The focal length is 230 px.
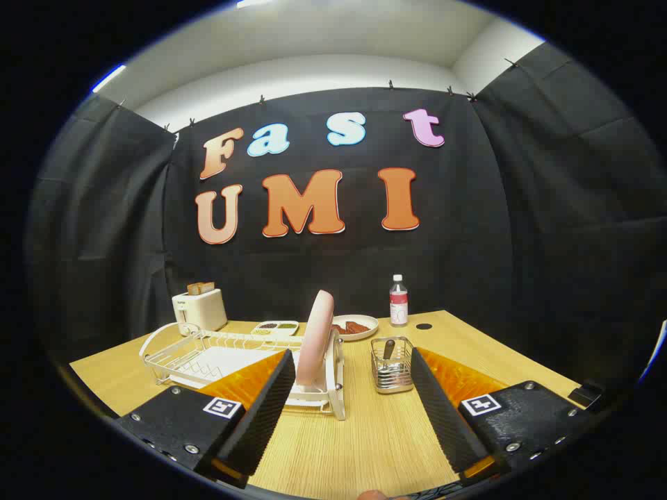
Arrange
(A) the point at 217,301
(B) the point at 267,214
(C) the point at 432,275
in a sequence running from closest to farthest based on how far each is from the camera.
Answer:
(A) the point at 217,301
(C) the point at 432,275
(B) the point at 267,214

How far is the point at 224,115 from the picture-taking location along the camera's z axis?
3.360 feet

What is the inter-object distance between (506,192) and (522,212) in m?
0.138

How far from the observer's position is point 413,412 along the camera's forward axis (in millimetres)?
241

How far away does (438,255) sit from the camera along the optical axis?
2.817 ft

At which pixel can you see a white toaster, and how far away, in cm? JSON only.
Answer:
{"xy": [200, 309], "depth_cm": 62.1}

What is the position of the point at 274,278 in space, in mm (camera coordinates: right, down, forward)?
(-250, 133, 927)

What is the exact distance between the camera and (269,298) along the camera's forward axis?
925 mm

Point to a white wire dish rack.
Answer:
[212,353]

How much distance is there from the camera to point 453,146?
0.866 meters

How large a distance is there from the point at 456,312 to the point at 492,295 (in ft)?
0.620

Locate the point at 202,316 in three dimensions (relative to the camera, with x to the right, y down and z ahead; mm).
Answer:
(-429, 240, 622)

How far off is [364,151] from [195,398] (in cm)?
104.8

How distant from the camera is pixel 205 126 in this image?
1037 mm

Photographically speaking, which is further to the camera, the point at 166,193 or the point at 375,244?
the point at 166,193

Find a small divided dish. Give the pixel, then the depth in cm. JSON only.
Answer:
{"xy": [275, 327], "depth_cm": 71.7}

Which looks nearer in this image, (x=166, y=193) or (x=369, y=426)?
(x=369, y=426)

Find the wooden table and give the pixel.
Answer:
(351,444)

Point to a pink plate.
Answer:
(317,338)

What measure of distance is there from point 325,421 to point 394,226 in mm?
800

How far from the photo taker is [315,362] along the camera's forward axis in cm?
24.7

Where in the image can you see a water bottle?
(399, 301)

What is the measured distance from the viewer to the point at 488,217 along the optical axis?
814 mm
